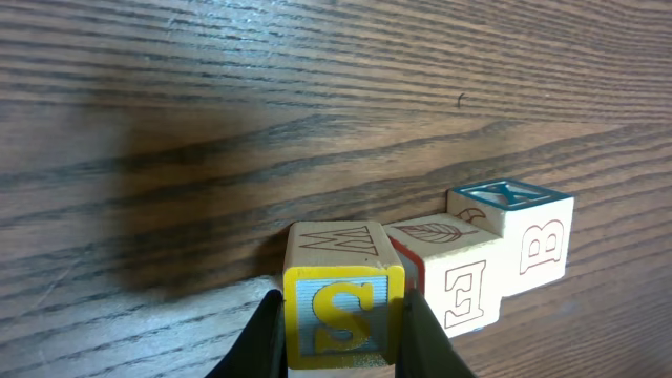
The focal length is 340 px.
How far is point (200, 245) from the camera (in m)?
0.10
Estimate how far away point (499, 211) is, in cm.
10.7
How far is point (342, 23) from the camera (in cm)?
10.0
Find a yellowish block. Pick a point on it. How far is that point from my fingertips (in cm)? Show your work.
Where the fingertips would meet: pixel (333, 310), depth ≈ 9.5 cm
Yellowish block: pixel (343, 269), depth ≈ 8.2 cm
Ahead = object depth - fingertip depth = 8.2 - 9.5 = -1.3 cm
Right of the fingertips ≈ 0.3 cm
Down from the fingertips ≈ -1.5 cm
Distance = √(ahead² + right² + down²) = √((-1.3)² + 0.3² + (-1.5)²) = 2.0 cm
